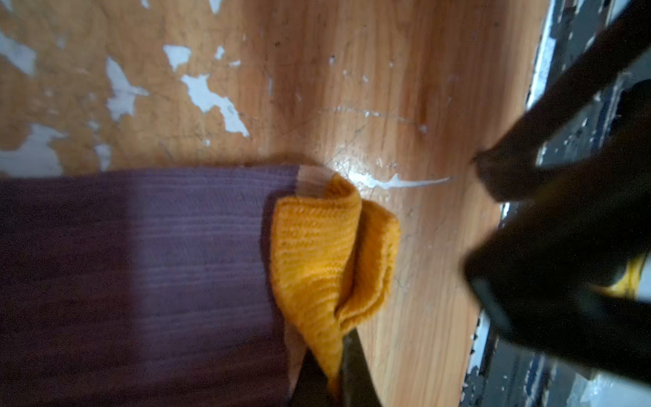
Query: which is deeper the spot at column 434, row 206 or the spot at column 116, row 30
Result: the spot at column 434, row 206
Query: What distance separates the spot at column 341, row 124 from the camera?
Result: roughly 8.6 centimeters
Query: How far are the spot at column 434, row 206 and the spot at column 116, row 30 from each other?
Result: roughly 12.5 centimeters
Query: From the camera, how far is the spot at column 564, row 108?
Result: roughly 6.2 centimeters
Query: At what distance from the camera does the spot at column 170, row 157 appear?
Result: roughly 7.3 centimeters
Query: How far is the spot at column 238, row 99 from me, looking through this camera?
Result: roughly 7.5 centimeters
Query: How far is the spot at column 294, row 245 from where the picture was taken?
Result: roughly 7.2 centimeters
